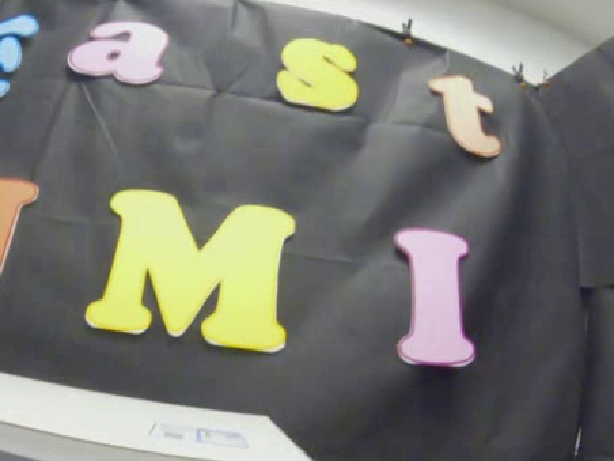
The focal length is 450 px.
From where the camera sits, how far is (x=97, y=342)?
2.156ft

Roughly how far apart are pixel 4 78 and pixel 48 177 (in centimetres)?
36.7

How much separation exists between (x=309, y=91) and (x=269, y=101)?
0.104 metres

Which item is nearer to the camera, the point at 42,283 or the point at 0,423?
the point at 0,423

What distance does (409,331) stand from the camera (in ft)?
2.656

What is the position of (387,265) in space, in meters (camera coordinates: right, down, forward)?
(0.161, 0.072, 0.854)

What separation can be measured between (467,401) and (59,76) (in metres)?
1.186

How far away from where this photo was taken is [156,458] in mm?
277

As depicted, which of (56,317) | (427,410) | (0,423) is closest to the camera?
(0,423)

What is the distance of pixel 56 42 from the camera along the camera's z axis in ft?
2.869

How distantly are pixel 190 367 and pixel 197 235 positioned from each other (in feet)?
0.898

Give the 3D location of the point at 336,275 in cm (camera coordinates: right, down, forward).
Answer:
(5.6, 9.3, 82.4)

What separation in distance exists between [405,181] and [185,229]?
19.07 inches

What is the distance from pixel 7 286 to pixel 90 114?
45.0cm

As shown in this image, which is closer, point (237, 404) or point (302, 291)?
point (237, 404)

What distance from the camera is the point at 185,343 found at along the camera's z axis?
2.300 feet

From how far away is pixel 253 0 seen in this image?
1088mm

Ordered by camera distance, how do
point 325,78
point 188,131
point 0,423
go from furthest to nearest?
point 325,78 > point 188,131 > point 0,423

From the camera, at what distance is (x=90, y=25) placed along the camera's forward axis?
0.924 metres

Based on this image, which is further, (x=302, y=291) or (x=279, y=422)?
(x=302, y=291)

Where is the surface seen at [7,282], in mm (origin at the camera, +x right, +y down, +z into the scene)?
(-533, 87, 645)

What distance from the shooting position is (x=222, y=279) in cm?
76.1

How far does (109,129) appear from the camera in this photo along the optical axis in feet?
2.705
